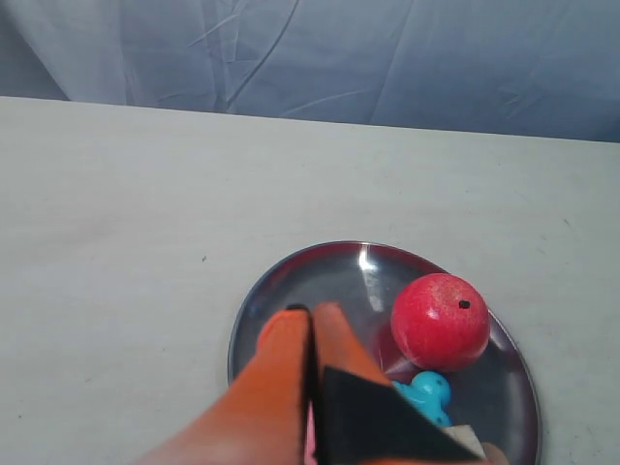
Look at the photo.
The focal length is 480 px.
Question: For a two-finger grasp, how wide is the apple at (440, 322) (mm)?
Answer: 77 millimetres

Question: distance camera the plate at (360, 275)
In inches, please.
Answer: 18.0 inches

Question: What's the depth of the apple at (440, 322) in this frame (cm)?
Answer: 36.6 centimetres

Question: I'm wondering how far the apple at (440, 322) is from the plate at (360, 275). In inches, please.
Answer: 4.2 inches

